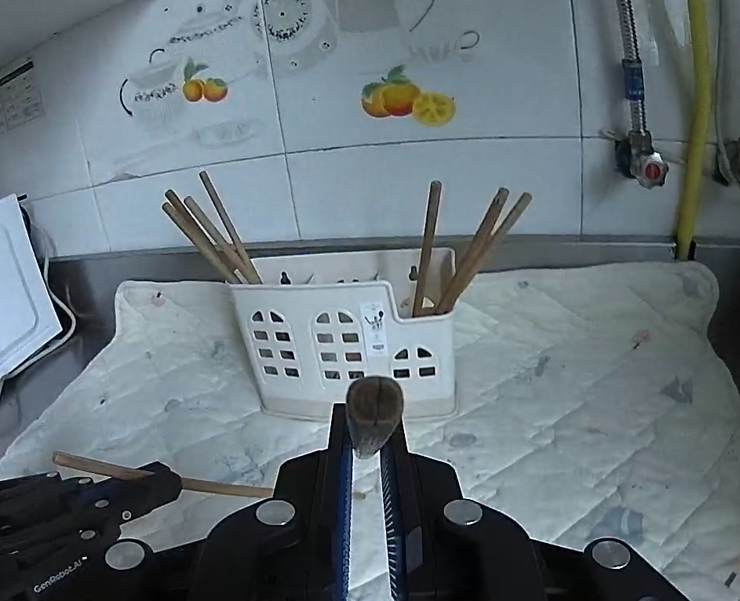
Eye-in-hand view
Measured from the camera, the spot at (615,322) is 19 inches away.
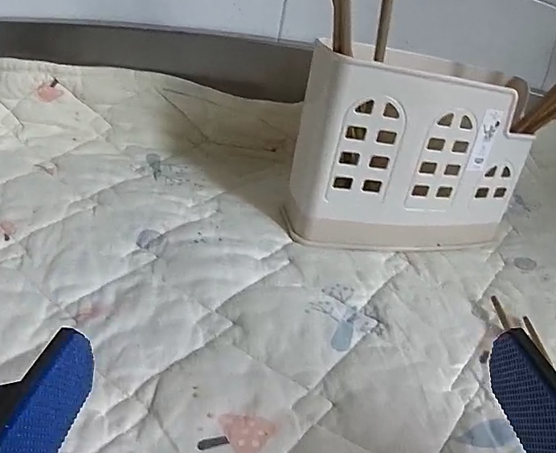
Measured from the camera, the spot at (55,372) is 4 inches away.
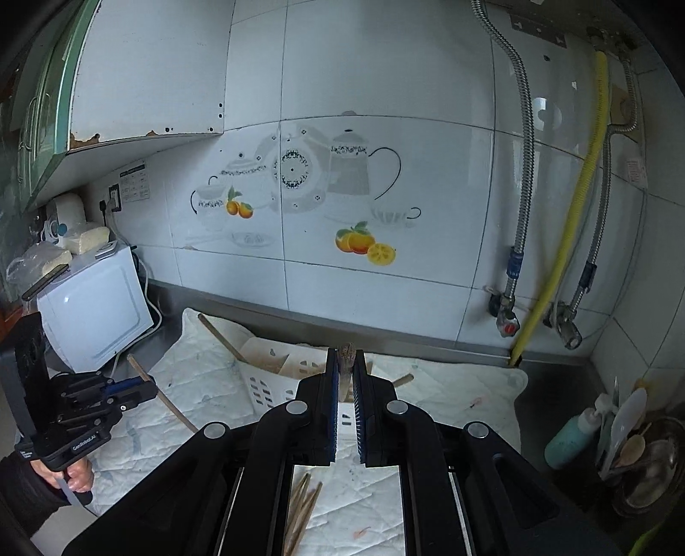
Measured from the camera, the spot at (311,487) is 12 inches away.
